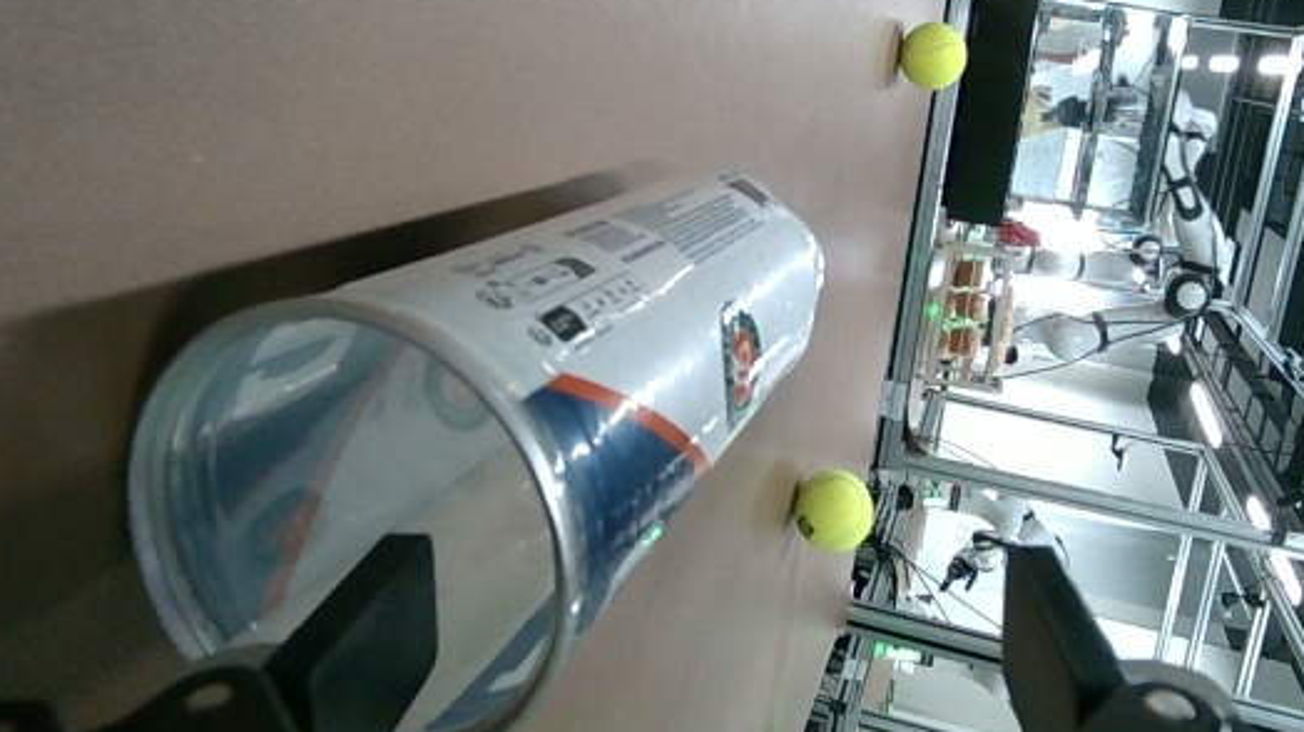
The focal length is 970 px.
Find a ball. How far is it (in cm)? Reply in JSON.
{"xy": [832, 514], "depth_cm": 79.6}
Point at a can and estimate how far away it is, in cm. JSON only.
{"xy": [516, 397], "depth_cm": 14.3}
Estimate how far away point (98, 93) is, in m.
0.132
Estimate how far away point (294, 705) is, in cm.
11.4
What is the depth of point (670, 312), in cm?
19.9
